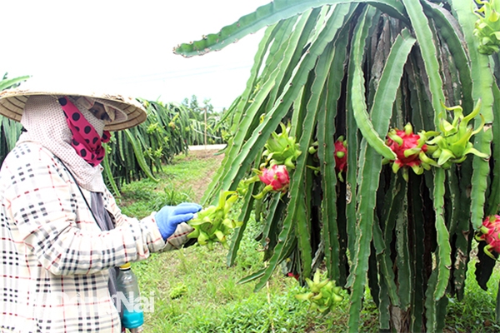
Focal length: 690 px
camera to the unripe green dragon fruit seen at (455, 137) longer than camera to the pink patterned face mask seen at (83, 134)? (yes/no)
no
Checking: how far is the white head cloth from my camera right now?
1.87 metres
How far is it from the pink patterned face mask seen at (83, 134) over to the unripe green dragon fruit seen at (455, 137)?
0.99 metres
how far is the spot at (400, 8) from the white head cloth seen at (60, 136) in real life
0.98 metres
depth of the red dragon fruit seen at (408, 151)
1.68 metres
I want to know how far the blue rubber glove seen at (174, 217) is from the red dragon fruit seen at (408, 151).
0.62 metres
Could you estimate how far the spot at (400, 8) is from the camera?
1.85 metres
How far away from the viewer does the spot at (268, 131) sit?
1.83 metres
